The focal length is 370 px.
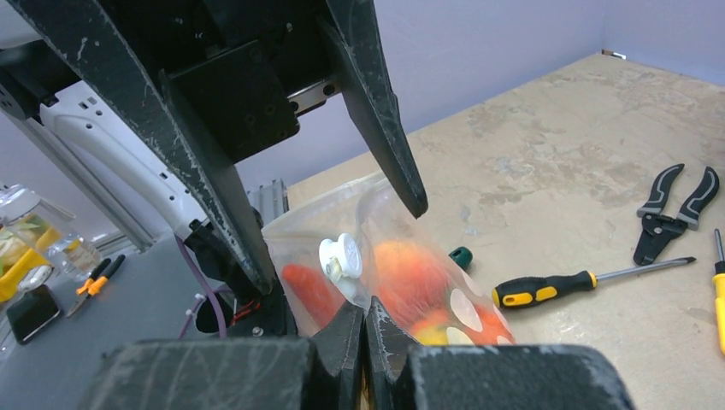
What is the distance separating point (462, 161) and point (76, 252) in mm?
742

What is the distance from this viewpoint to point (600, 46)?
2.570 ft

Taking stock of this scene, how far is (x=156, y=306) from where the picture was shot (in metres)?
0.59

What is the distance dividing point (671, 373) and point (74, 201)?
941mm

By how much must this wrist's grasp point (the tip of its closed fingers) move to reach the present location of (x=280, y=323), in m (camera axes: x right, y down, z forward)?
(-0.111, 0.110, 0.328)

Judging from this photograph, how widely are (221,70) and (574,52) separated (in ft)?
2.77

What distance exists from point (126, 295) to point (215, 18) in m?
0.66

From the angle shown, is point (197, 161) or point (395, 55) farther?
point (395, 55)

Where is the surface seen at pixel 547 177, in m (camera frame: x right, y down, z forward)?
(0.257, -0.047, 0.532)

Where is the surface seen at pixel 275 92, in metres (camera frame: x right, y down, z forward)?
(-0.041, -0.051, 0.162)

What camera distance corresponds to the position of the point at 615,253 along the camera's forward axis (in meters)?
0.40

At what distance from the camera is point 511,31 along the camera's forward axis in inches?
28.32

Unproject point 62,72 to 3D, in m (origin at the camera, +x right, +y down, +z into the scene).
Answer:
(-0.321, -0.144, 0.384)

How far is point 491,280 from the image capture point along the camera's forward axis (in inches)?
16.97

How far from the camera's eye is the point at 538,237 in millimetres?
455

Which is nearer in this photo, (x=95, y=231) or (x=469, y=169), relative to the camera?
(x=469, y=169)

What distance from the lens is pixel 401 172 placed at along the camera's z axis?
13.0 cm

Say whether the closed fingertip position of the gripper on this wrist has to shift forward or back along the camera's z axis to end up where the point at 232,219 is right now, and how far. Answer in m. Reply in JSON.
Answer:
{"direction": "back", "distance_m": 0.023}

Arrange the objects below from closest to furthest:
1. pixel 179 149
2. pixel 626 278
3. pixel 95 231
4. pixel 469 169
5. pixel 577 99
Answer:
pixel 179 149 < pixel 626 278 < pixel 469 169 < pixel 577 99 < pixel 95 231

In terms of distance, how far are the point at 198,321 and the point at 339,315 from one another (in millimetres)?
494

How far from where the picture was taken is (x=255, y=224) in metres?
0.14

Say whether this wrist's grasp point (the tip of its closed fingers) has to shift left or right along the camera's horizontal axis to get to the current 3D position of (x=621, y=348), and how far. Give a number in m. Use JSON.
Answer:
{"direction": "right", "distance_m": 0.230}

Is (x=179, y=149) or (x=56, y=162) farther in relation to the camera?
(x=56, y=162)

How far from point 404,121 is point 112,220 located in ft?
1.98

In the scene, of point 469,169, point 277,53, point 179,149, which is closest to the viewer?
point 179,149

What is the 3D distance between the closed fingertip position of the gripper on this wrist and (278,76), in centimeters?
10.2

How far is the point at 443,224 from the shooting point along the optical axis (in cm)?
53.0
